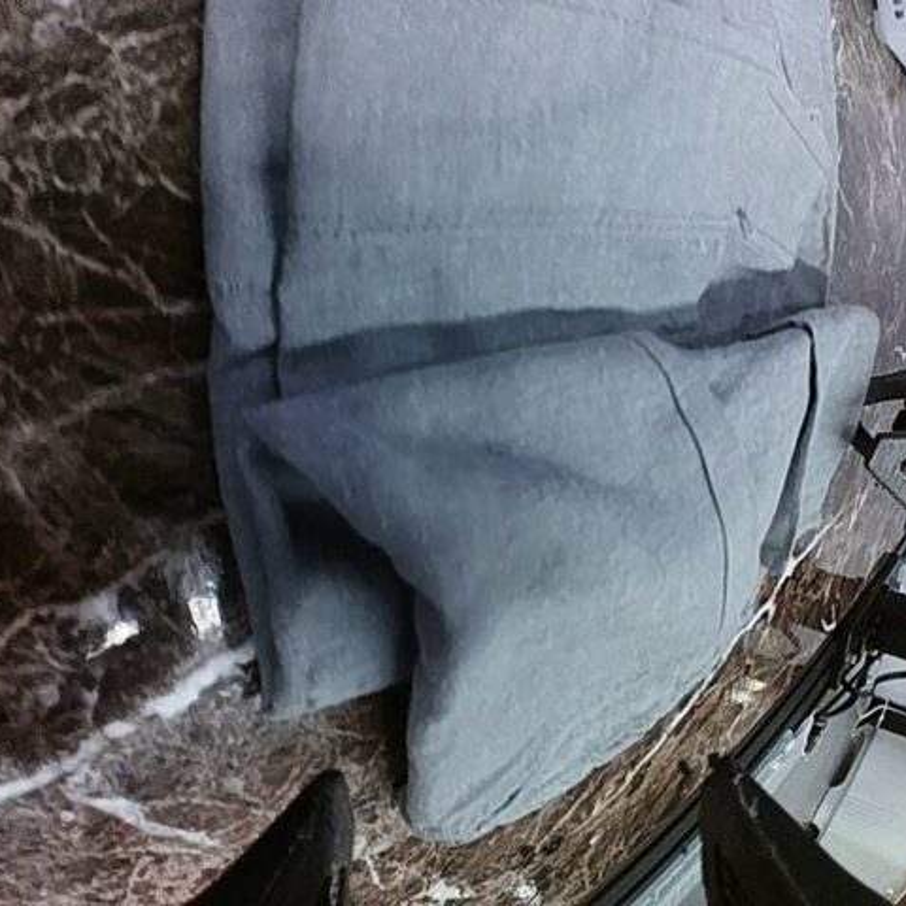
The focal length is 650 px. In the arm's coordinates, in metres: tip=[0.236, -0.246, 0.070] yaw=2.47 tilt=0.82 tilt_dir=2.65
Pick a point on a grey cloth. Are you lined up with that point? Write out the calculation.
Grey cloth: pixel (448, 180)
Spot straight below the gripper: (369, 687)
Offset right in the image: about 0.025 m
Offset up in the image: about 0.095 m
Image right, in the arm's axes = (cos(yaw), sin(yaw)) = (cos(2.47), sin(2.47)) = (-0.783, 0.622)
Image up, in the arm's axes = (-sin(yaw), cos(yaw)) = (-0.622, -0.783)
Move = offset right * image right + offset up * image up = 0.025 * (-0.783, 0.622) + 0.095 * (-0.622, -0.783) = (-0.079, -0.059) m
New position = tip + move = (0.236, -0.246) + (-0.079, -0.059) = (0.157, -0.305) m
Distance to move = sqrt((-0.079)^2 + (-0.059)^2) = 0.099 m
Lined up (within 0.02 m)? 0.099 >= 0.02, so no
